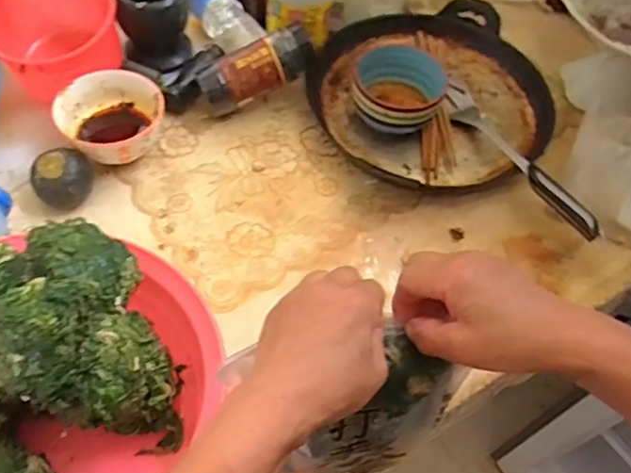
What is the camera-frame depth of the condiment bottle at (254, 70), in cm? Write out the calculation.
Edges: (202, 96), (310, 42)
True size across the line of sight ≈ 16.4 cm
Size in the image = √((310 − 202)² + (96 − 42)²) = 121 px
Focal length ≈ 580 px
Depth = focal length × true size / size in the image = 580 × 16.4 / 121 = 78.6 cm
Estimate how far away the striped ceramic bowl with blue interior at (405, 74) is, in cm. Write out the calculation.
Edges: (351, 87), (447, 87)
True size across the line of sight ≈ 12.8 cm
Size in the image = 447 − 351 = 96 px
Depth = focal length × true size / size in the image = 580 × 12.8 / 96 = 77.3 cm
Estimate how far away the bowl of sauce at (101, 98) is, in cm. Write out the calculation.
Edges: (50, 113), (165, 113)
True size across the line of sight ≈ 14.5 cm
Size in the image = 165 − 50 = 115 px
Depth = focal length × true size / size in the image = 580 × 14.5 / 115 = 73.1 cm
